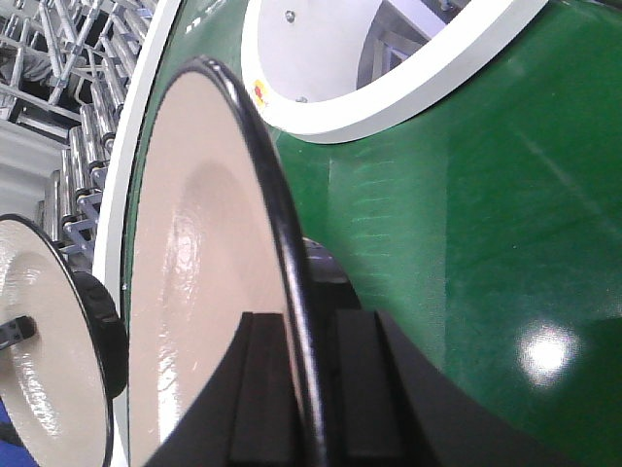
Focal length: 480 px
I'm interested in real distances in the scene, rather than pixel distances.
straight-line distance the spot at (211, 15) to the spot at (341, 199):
27 inches
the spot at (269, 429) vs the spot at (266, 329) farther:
The spot at (266, 329)
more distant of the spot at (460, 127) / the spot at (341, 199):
The spot at (341, 199)
